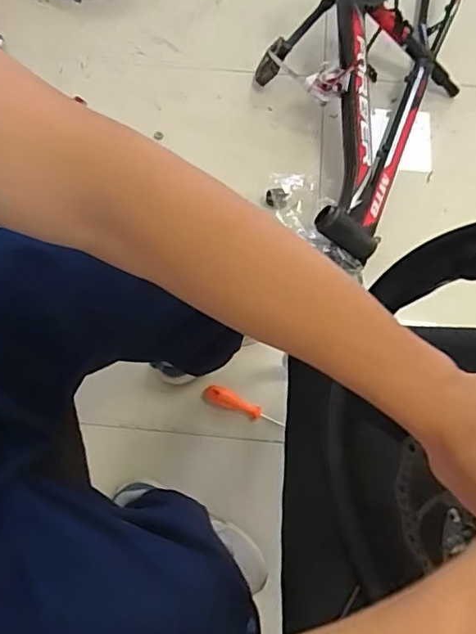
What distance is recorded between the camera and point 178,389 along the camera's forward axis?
99.9cm

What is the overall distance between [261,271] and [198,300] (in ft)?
0.147

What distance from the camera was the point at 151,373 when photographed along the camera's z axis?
3.262 ft

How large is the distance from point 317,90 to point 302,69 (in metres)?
0.112

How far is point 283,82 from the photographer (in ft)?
3.824

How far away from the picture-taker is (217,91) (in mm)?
1219

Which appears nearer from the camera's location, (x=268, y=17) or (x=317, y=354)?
(x=317, y=354)

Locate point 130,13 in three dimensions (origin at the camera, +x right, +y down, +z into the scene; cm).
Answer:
(-27.0, -76.3, 128.7)

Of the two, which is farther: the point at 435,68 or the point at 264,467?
the point at 435,68

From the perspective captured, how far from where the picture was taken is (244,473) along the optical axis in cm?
98.1

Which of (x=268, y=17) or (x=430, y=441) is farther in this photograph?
(x=268, y=17)

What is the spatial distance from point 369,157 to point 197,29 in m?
0.553

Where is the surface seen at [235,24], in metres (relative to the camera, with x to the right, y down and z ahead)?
(-0.007, -0.707, 1.256)

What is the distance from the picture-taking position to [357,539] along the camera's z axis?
21.05 inches

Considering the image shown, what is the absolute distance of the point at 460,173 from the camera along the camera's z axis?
1.281 metres

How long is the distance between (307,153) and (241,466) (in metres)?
0.679

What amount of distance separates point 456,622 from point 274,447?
749 mm

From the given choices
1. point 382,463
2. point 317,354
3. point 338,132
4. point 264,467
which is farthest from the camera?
point 338,132

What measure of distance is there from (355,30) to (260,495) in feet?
3.063

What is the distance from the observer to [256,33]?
4.104ft

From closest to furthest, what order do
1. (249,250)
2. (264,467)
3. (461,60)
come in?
(249,250) → (264,467) → (461,60)

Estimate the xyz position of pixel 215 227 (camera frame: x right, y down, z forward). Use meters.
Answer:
(-0.011, -0.045, 0.263)

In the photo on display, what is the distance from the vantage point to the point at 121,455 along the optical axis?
0.975 metres
